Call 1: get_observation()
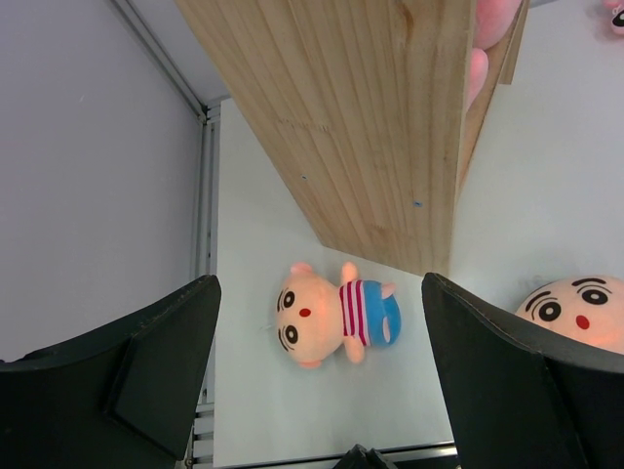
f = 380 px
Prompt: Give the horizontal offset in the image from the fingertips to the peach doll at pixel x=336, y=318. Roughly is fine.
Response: 0.02 meters to the right

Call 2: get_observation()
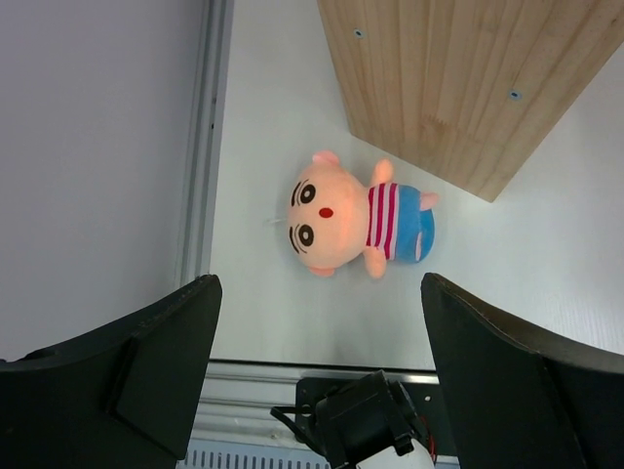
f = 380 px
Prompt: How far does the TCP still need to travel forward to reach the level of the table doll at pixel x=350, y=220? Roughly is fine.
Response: 0.19 meters

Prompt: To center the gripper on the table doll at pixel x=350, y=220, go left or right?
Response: right

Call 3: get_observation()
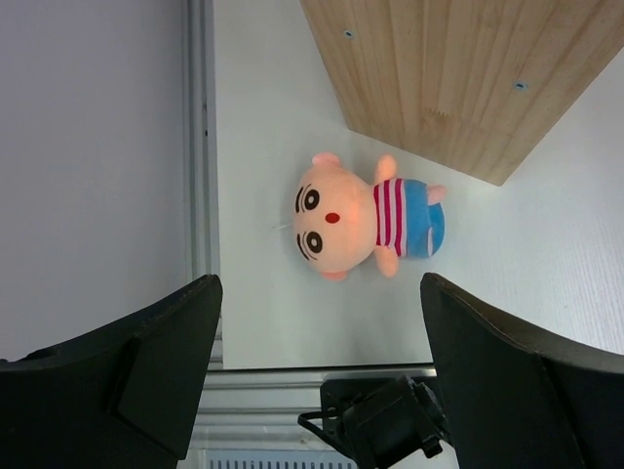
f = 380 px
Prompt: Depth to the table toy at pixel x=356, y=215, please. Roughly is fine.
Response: 0.39 meters

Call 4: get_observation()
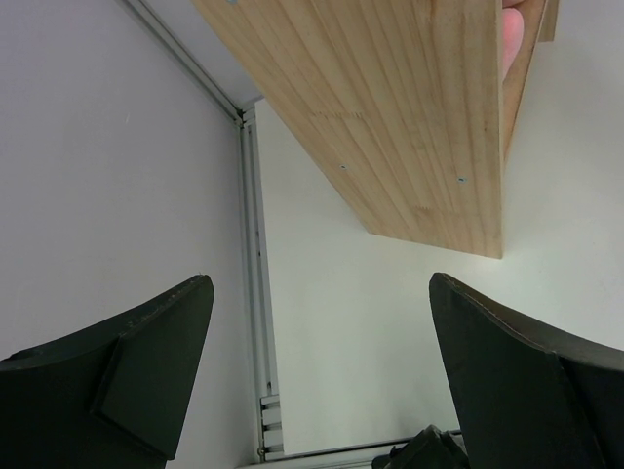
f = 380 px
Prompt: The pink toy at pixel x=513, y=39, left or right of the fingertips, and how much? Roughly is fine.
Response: 0.16 meters to the right

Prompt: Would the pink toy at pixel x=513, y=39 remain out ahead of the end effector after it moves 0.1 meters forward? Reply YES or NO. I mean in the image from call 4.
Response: YES

